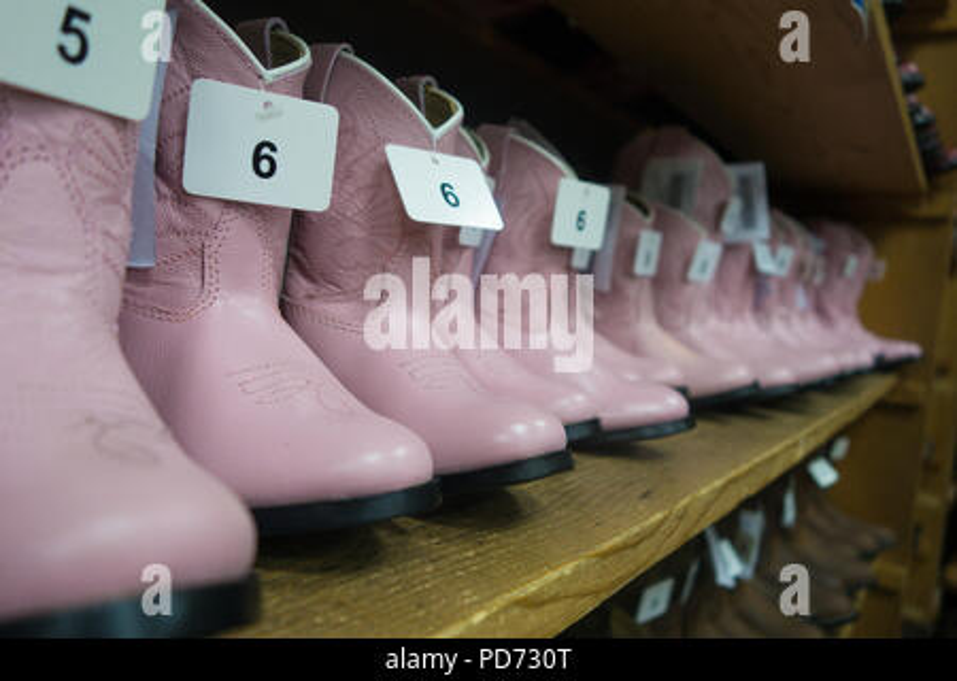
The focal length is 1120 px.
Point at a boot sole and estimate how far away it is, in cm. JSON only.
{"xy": [347, 511], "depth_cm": 36.3}
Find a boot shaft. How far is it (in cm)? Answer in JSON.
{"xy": [366, 188], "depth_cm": 45.5}
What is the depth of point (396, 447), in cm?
37.4
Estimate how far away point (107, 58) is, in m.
0.34
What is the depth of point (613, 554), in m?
0.42
